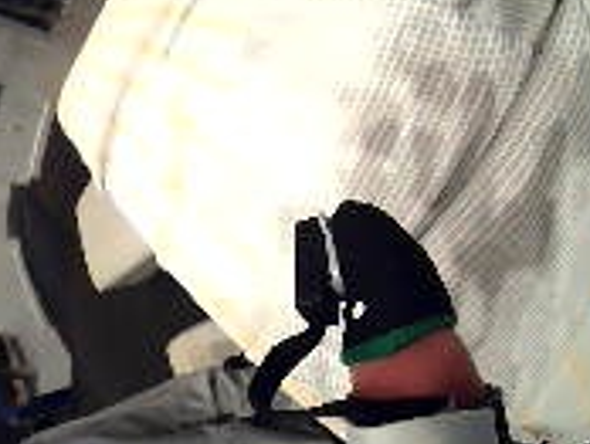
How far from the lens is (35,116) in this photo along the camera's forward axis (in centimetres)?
163.1

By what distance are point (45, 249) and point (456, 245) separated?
2859 millimetres

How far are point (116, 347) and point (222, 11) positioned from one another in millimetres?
1881

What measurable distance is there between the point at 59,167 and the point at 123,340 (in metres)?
1.614

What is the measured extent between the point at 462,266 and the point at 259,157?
183 millimetres

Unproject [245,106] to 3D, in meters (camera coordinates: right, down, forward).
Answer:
(-0.044, -0.111, 0.232)

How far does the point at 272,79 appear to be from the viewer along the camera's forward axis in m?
0.218

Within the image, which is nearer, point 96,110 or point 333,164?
point 333,164

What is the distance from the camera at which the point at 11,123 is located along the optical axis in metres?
1.434

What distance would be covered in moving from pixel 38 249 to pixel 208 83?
113.04 inches

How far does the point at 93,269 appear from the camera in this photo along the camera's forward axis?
86.4 centimetres

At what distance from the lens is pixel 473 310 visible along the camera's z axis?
0.165 m

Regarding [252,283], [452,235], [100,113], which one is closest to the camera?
[452,235]

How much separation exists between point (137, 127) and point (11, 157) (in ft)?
9.540

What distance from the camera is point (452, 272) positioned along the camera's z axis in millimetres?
173

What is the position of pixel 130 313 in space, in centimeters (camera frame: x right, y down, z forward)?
(-92.8, 56.1, 129.2)

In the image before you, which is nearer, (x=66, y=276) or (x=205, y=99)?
(x=205, y=99)

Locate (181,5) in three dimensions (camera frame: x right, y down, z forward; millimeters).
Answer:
(-154, -322, 282)

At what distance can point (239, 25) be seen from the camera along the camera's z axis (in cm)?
24.2

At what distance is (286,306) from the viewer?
228 mm

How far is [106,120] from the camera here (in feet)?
1.125

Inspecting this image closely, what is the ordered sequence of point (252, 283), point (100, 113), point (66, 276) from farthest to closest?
point (66, 276) > point (100, 113) > point (252, 283)
